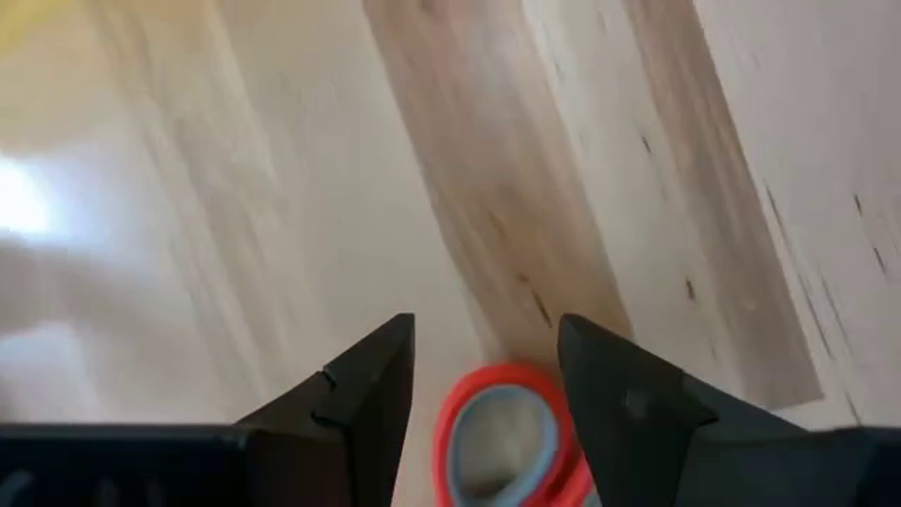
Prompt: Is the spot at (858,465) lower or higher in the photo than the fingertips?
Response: lower

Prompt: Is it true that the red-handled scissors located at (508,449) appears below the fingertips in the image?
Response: yes

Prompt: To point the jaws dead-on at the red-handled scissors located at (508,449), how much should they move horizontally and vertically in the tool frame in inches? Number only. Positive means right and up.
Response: 0.3, -1.9

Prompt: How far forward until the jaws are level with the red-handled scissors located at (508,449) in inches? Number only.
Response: 0.6

